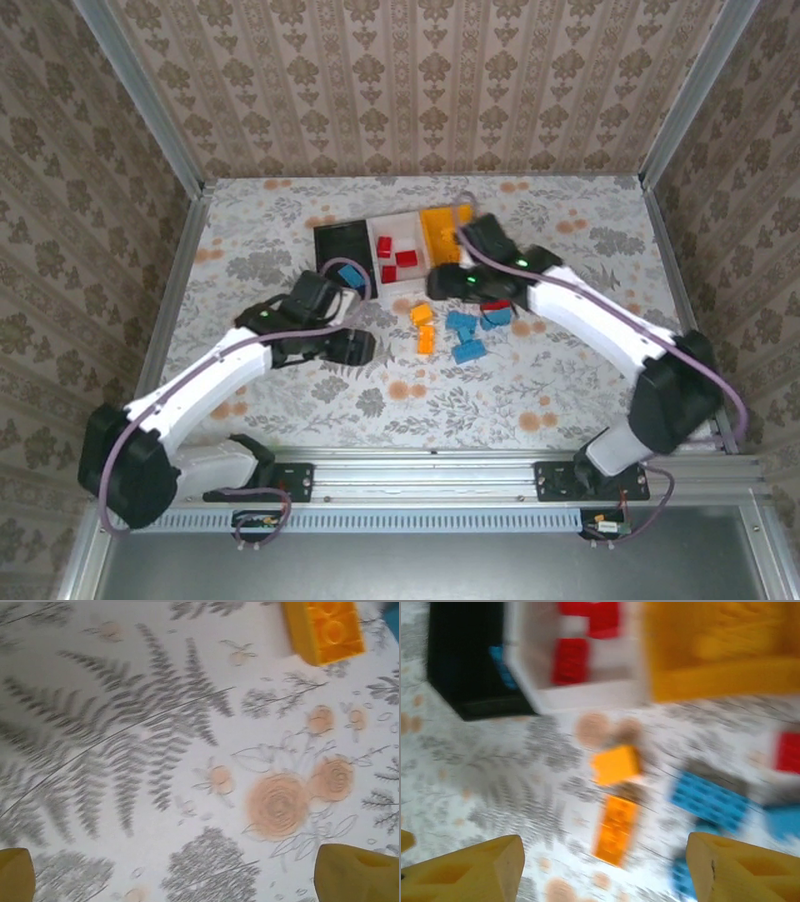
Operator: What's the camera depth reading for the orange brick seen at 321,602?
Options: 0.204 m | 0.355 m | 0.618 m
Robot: 0.204 m
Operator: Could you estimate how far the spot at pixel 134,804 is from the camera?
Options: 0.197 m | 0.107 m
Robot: 0.197 m
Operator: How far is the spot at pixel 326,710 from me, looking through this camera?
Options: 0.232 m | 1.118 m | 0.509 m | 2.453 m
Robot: 0.232 m
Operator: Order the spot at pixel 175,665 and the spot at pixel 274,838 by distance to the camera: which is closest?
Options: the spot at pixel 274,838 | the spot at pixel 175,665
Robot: the spot at pixel 175,665
